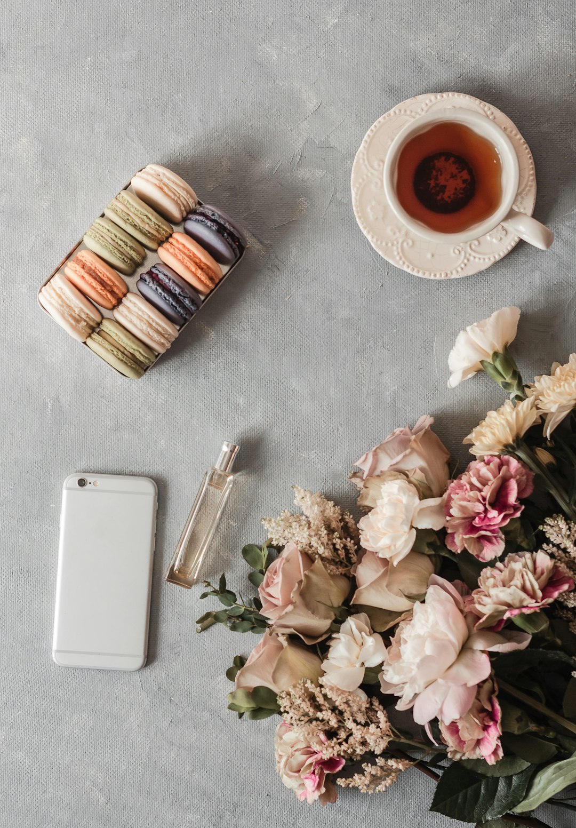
(1) Quick one: depth of the pink carnation located at (485, 504) (m)? Digits only.
Solution: 0.514
(2) How far away from the viewer does the glass perfume bottle sit (m)? Digits only.
Solution: 0.650
(3) What's the distance to the silver smartphone from the camera position (m)? Digits only.
Solution: 0.656
(4) From this vantage point, how far off is the white ceramic teacup (m)? Digits only.
Solution: 0.571
(5) Calculate the distance from the glass perfume bottle located at (204, 519) to the metal tin of macarons located at (142, 270). I need it in m. Digits only.
Solution: 0.187
(6) The pink carnation located at (485, 504) to the silver smartphone located at (105, 571), how far (m)? Digits only.
Solution: 0.297
(7) distance from camera to the surface at (536, 201) (m)? Digits only.
Solution: 0.629
(8) How far away from the viewer does the white ceramic saucer sit (m)? Digits only.
Solution: 0.617
